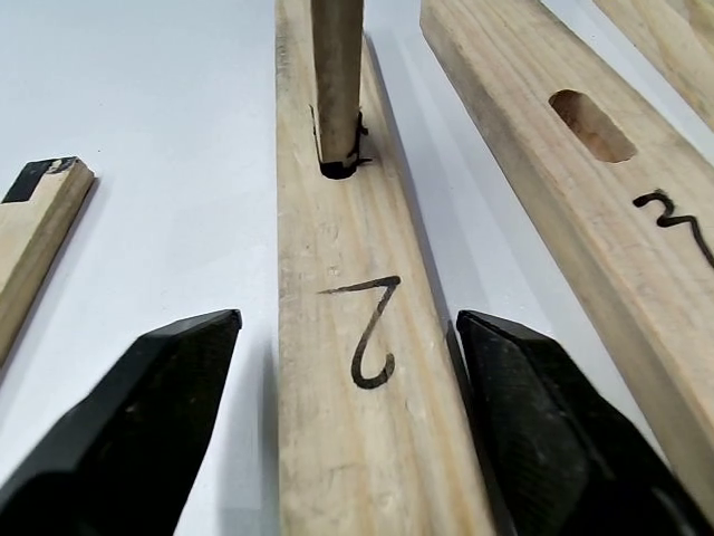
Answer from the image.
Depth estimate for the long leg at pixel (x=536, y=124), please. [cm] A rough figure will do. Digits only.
12
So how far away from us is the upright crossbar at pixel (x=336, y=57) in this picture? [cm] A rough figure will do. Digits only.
8
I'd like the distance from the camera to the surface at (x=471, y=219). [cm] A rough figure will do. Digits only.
13
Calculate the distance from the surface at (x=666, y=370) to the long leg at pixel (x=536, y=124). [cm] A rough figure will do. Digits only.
9
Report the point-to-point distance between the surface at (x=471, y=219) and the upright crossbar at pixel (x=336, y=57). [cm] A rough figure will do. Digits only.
7
